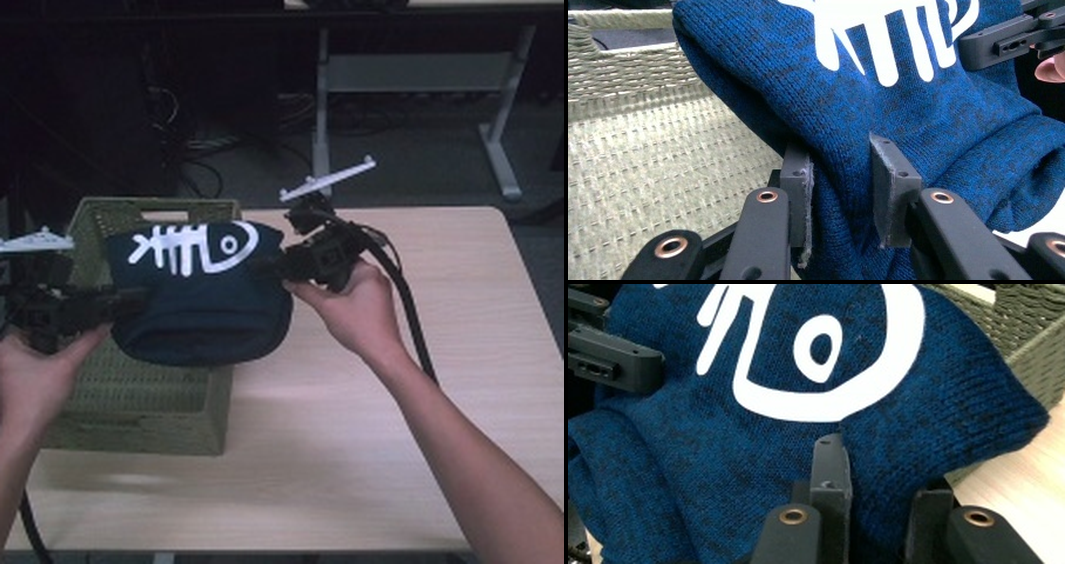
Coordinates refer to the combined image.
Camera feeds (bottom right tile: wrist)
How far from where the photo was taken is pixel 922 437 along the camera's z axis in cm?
7.7

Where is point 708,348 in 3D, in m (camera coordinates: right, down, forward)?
(-0.050, -0.035, 0.164)

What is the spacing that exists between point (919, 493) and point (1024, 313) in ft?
1.04

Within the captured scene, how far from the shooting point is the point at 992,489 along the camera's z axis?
0.31 metres

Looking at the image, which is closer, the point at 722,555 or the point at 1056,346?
the point at 722,555

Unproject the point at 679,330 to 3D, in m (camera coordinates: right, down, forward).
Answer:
(-0.068, -0.046, 0.175)

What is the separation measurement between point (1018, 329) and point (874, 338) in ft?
1.02

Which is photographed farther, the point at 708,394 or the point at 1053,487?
the point at 1053,487

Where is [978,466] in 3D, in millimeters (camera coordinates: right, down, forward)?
(155, 41, 325)

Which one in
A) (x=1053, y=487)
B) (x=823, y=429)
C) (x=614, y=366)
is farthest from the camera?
(x=1053, y=487)

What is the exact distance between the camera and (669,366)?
18.0 centimetres

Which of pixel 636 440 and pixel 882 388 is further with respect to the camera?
pixel 636 440

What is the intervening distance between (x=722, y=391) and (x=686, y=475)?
3.9 cm

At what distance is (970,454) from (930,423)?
0.036 ft

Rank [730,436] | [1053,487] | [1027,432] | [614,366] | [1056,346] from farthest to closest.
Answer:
1. [1053,487]
2. [1056,346]
3. [614,366]
4. [730,436]
5. [1027,432]

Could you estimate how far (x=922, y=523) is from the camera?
3.01 inches

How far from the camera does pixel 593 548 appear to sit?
0.40m

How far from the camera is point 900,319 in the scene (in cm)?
9.1

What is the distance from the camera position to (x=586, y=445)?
168 mm

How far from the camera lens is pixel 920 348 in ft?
0.28

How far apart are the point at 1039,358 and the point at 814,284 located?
0.23 metres

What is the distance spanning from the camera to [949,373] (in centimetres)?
7.8
